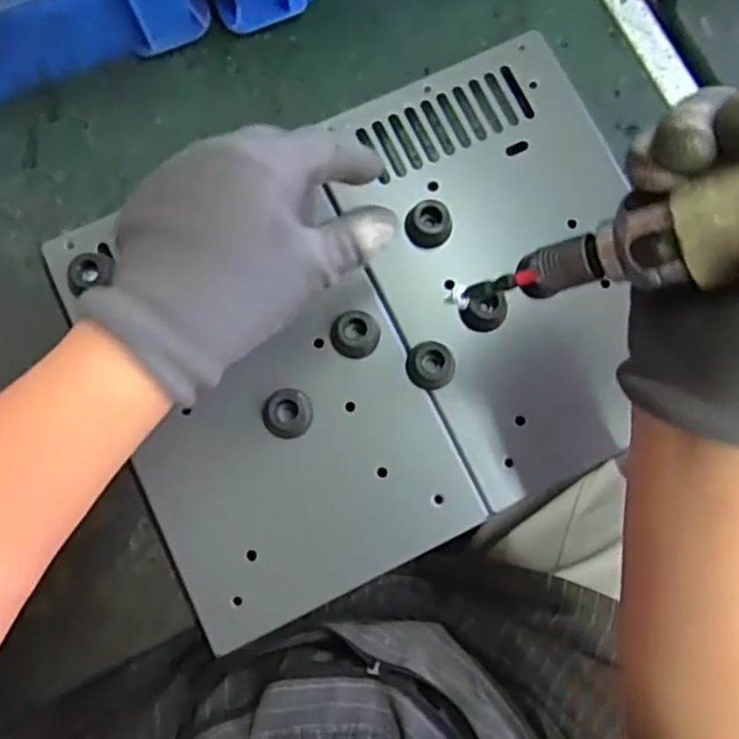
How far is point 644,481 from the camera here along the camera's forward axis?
0.272m

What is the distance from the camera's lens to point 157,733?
416 mm

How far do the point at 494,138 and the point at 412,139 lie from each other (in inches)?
1.78

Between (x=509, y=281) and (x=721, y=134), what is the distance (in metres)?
0.094

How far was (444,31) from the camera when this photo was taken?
1.364 ft

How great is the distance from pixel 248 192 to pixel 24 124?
20.7cm

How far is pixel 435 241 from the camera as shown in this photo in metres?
0.374

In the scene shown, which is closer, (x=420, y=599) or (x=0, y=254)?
(x=0, y=254)

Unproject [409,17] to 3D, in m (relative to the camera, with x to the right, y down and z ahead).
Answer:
(0.024, -0.208, 0.416)

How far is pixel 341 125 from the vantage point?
1.269 ft

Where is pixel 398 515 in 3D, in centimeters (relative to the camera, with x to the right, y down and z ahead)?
(1.4, 7.3, 35.2)

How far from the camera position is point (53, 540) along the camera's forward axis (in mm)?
274

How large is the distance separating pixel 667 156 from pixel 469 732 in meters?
0.339

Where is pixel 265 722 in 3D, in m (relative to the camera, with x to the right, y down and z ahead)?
(-0.058, 0.197, 0.393)

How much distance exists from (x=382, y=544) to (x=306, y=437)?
0.065m

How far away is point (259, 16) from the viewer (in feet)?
1.328

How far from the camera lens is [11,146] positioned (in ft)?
1.294

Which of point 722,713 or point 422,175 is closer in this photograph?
point 722,713

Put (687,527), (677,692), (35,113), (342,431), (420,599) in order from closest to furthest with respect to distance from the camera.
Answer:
(687,527), (677,692), (342,431), (35,113), (420,599)

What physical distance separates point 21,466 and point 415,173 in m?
0.246

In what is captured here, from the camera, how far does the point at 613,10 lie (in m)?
0.425

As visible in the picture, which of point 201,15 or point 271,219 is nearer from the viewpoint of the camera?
point 271,219

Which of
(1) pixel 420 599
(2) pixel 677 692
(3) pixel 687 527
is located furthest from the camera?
(1) pixel 420 599
